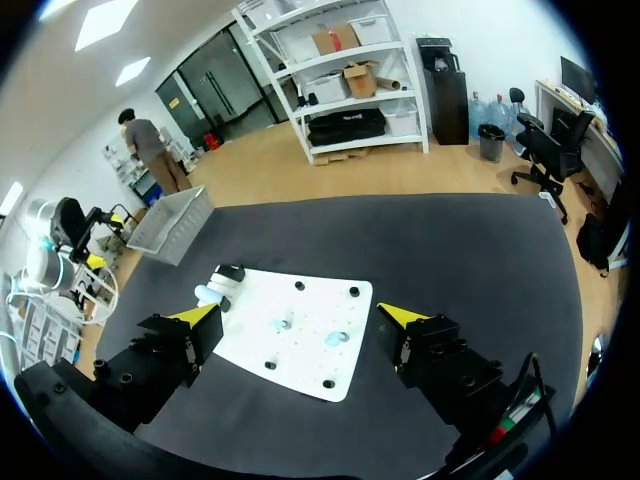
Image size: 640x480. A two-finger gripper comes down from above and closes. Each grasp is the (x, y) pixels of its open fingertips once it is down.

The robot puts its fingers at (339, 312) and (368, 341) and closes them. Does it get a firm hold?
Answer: No

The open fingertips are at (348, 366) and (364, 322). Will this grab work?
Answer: No

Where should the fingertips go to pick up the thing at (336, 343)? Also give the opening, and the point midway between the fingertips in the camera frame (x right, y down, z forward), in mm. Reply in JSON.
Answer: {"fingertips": [[319, 360], [353, 317]], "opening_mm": 69, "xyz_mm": [36, 127, 230]}

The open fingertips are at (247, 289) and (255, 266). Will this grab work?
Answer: No

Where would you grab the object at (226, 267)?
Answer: [[228, 285], [237, 265]]

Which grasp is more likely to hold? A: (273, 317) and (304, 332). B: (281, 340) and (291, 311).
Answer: B

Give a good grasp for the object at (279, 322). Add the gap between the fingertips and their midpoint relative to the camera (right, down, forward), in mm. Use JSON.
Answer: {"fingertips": [[281, 337], [287, 313]], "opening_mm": 36, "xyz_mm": [-29, 124, 266]}

